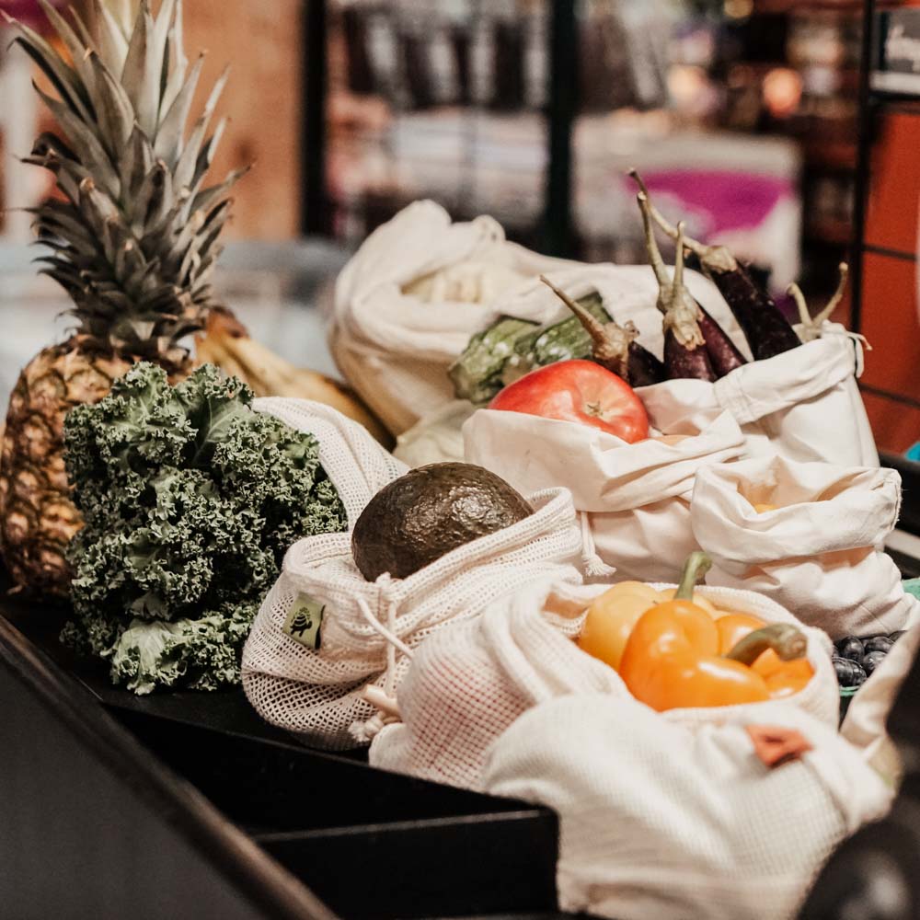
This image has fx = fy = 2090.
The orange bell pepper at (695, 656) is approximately 3.4 inches in width.
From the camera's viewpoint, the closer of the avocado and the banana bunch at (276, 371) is the avocado.
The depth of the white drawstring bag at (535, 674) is 40.2 inches.
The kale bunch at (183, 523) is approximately 7.7 inches in width.
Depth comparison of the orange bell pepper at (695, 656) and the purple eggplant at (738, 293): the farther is the purple eggplant.
